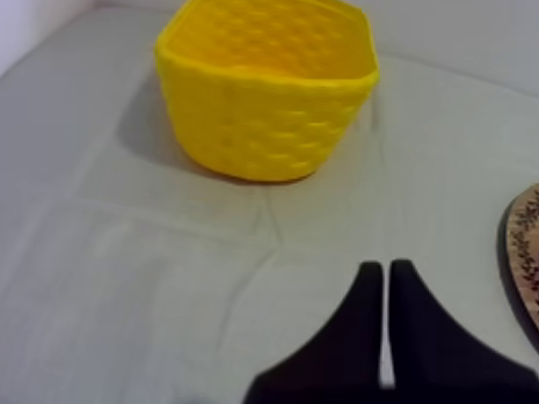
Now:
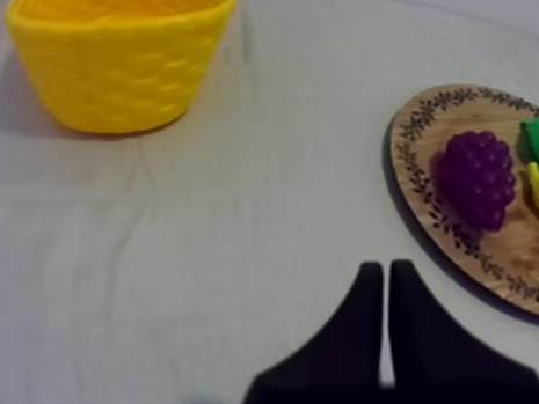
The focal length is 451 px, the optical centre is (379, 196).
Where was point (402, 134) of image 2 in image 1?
[517, 222]
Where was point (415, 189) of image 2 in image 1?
[525, 276]
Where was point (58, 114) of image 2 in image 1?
[191, 149]
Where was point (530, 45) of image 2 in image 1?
out of view
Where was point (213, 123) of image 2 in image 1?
[341, 186]
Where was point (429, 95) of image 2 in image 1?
out of view
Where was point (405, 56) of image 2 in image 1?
[523, 145]
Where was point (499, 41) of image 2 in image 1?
out of view
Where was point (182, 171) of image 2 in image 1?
[307, 227]
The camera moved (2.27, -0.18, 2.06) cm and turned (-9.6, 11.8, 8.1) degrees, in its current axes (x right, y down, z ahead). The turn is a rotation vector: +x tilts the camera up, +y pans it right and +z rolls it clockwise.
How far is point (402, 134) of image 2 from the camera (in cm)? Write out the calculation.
Same point in image 1: (517, 222)
Lens distortion: too large to triangulate
Depth by eye: about 44.7 cm
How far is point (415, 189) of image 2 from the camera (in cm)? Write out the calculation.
Same point in image 1: (525, 276)
Lens distortion: too large to triangulate
Depth by eye: about 40.0 cm
